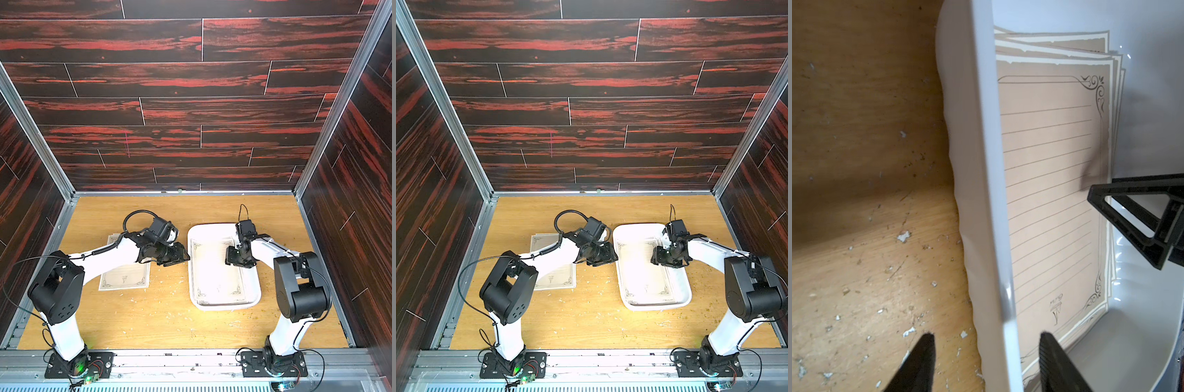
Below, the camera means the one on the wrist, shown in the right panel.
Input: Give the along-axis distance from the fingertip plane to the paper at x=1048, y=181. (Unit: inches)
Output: 5.0
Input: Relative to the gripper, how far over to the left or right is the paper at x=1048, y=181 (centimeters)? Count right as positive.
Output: 5.6
